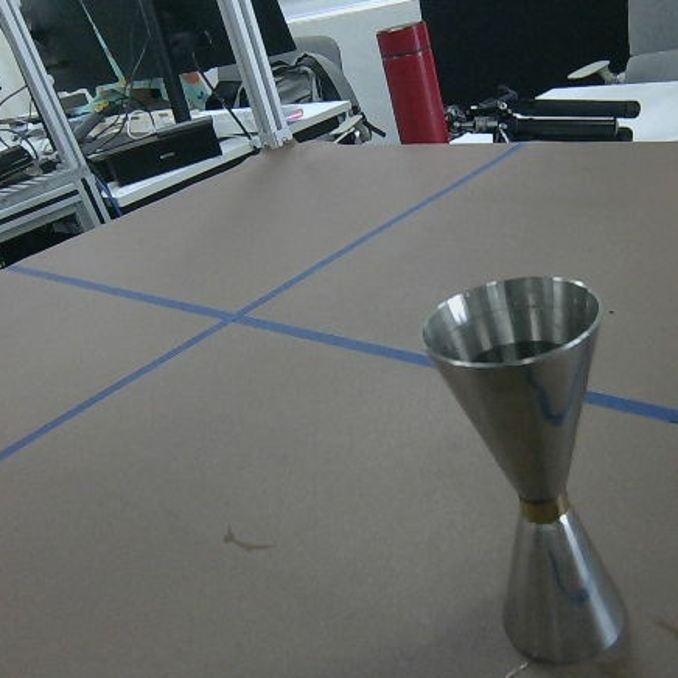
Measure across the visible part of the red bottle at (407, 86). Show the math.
True size ≈ 6.2 cm
Edge pixels: (389, 91), (437, 80)
Size in pixels = sqrt((437 - 389)^2 + (91 - 80)^2) = 49 px
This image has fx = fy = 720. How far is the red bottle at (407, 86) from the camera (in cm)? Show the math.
Distance from the camera = focal length * true size / size in pixels = 720 * 6.2 / 49 = 91.1 cm
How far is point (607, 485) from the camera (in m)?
0.298
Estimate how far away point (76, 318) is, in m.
0.590
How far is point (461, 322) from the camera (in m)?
0.204
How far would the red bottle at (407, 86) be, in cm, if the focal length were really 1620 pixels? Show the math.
Distance from the camera = focal length * true size / size in pixels = 1620 * 6.2 / 49 = 205.0 cm
